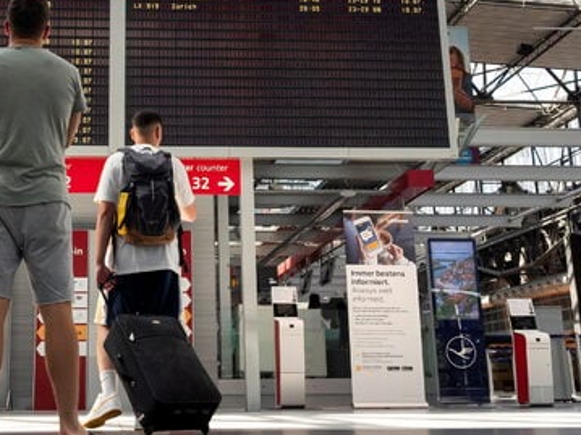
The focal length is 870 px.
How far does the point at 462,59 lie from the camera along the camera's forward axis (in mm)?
15499

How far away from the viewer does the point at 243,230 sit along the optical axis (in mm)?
11100

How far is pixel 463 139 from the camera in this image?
12.1 metres

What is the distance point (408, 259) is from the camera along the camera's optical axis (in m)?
11.4

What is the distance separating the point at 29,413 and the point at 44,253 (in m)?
7.10

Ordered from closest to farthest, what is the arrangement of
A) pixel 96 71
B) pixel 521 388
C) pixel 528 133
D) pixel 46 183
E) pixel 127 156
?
pixel 46 183, pixel 127 156, pixel 96 71, pixel 521 388, pixel 528 133

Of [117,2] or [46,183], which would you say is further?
[117,2]

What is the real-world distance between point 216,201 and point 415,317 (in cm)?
423

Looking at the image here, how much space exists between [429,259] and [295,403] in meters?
3.17

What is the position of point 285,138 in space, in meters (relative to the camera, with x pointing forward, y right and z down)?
(10.09, -0.06, -0.92)

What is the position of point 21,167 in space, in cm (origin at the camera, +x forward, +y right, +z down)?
(319, -102, -19)

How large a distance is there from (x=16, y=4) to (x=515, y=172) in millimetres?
15529

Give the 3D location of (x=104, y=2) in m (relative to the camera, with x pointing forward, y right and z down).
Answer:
(10.06, -2.21, -2.57)

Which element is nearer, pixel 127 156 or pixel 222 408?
pixel 127 156

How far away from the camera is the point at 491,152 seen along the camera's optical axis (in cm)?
2900

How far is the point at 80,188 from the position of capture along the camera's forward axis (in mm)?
10027

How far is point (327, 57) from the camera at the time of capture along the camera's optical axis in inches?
409

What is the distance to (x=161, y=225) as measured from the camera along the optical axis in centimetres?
431

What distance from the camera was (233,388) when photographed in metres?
12.0

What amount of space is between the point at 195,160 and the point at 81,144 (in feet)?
4.48

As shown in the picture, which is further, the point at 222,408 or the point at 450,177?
the point at 450,177

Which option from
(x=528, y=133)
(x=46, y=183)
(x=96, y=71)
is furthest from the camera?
(x=528, y=133)

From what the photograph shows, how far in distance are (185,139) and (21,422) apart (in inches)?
176
